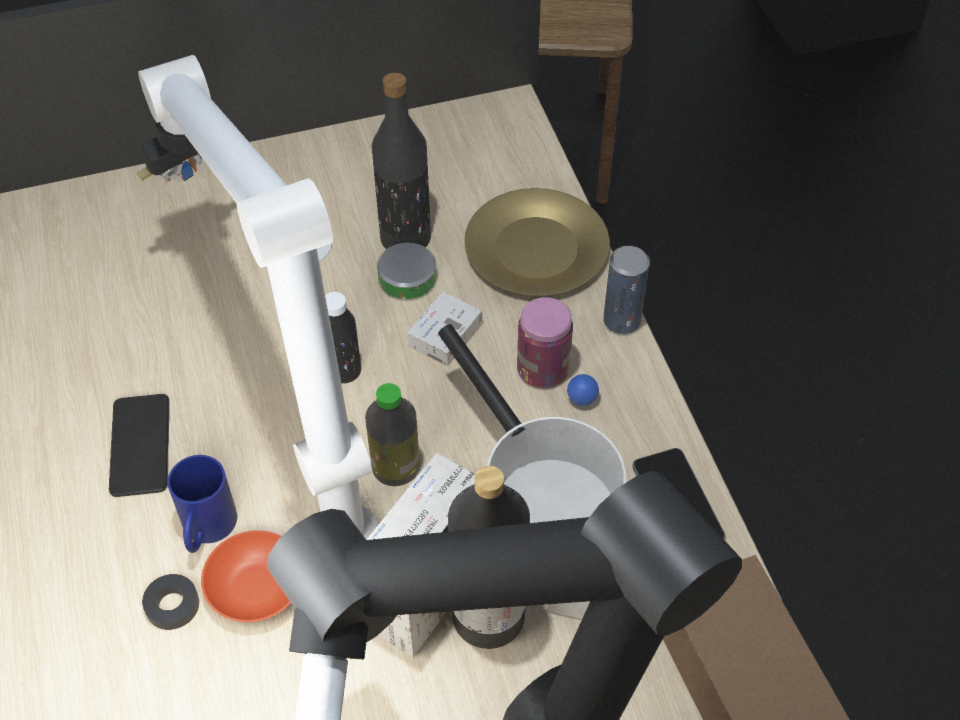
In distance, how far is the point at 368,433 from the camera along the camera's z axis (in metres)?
1.62

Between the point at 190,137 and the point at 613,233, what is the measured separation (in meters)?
1.68

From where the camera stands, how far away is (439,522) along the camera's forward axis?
143.3cm

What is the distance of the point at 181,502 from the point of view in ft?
5.14

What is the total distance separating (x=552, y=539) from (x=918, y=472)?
168.9 centimetres

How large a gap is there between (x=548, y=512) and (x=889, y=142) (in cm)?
189.9

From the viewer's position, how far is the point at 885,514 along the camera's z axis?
2.54 m

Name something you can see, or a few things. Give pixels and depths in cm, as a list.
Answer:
- ball (583,390): 173.3 cm
- mug (206,513): 158.5 cm

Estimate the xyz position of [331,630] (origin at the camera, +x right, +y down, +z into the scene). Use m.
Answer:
(-0.136, 0.248, 1.200)

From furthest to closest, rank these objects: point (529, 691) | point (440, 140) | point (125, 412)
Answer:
point (440, 140)
point (125, 412)
point (529, 691)

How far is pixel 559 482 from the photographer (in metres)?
1.69

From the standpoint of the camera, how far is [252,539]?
161.8cm

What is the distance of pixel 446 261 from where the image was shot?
75.67 inches

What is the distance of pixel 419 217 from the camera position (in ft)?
6.16

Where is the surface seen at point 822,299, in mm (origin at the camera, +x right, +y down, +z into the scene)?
(751, -133, 2871)

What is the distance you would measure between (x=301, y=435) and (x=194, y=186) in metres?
0.50

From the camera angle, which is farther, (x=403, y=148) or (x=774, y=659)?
(x=403, y=148)
